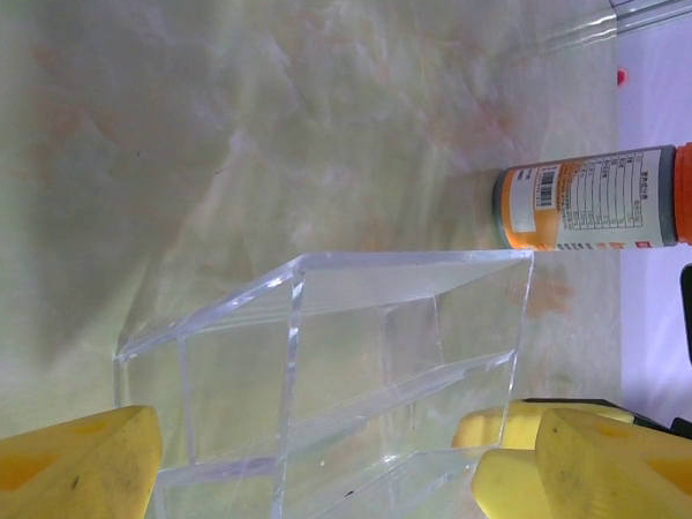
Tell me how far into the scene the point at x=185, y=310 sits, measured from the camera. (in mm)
123 millimeters.
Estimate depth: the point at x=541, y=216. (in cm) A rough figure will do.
25 centimeters.
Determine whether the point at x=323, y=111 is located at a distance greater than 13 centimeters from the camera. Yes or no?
Yes.
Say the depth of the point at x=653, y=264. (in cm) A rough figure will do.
58 centimeters.
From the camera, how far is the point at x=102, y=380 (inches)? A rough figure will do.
4 inches.
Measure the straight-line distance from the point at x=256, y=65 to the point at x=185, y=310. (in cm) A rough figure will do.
8 centimeters.
